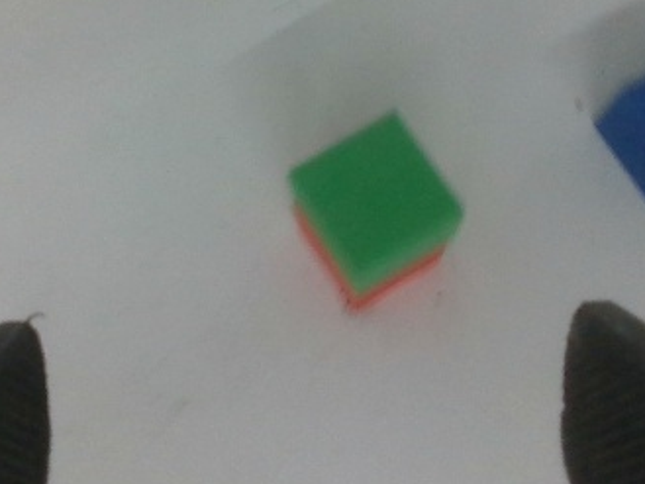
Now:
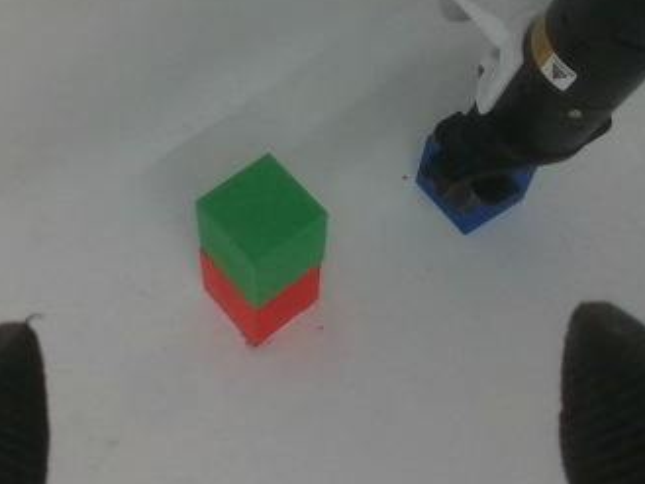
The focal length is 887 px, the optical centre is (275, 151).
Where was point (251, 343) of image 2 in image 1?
[352, 304]
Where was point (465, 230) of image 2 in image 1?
out of view
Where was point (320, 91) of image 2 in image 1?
out of view
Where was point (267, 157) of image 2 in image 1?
[389, 117]
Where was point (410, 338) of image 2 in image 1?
[552, 330]
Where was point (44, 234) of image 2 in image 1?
[113, 130]
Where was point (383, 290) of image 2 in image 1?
[525, 261]
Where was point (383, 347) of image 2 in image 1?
[515, 338]
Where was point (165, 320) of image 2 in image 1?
[249, 264]
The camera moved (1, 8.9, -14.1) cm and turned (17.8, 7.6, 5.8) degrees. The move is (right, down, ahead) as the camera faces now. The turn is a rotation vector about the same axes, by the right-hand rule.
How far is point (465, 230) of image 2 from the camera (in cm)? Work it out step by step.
Same point in image 1: out of view, so can't triangulate
Depth by eye ~ 56.9 cm
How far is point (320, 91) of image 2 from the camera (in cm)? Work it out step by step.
Same point in image 1: out of view, so can't triangulate
Depth by eye ~ 65.0 cm
